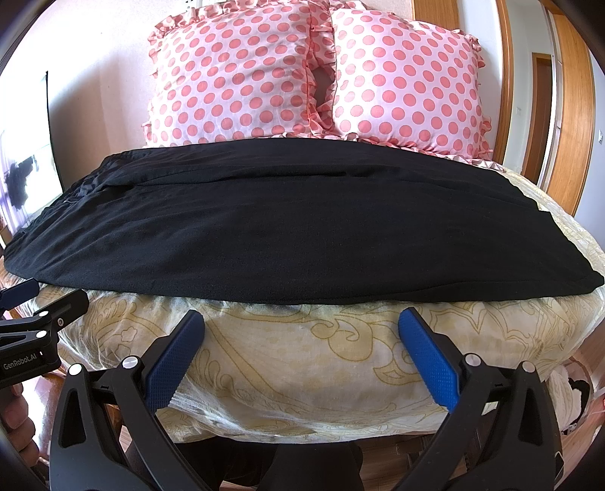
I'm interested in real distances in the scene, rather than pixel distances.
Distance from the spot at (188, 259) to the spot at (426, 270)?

154 mm

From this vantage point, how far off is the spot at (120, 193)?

263 mm

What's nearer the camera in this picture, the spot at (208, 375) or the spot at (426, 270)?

the spot at (208, 375)

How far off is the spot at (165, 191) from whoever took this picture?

254 mm

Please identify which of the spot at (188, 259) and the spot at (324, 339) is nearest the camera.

the spot at (324, 339)

